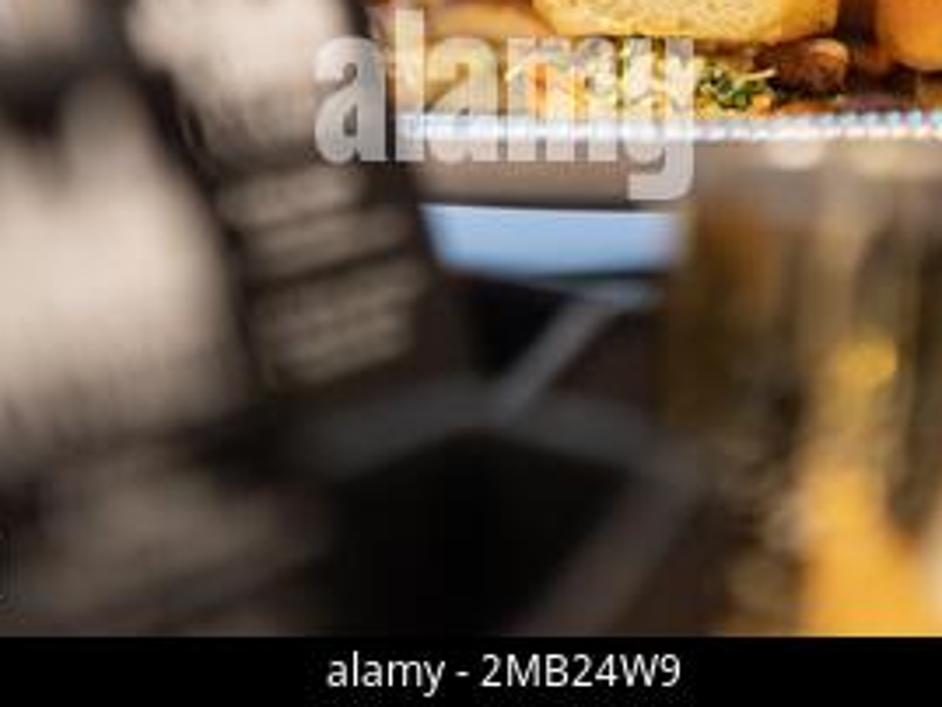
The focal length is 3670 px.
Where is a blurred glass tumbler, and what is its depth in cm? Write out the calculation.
Pixel: (884, 383)
Endpoints: (873, 148), (894, 631)
Size in the image = √((894 - 873)² + (631 - 148)²) = 483 px
Physical size ≈ 7.0 cm
Depth = focal length × physical size / size in the image = 3670 × 7.0 / 483 = 53.2 cm
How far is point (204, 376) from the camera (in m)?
0.515
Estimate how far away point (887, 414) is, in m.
0.529
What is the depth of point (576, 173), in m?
0.718
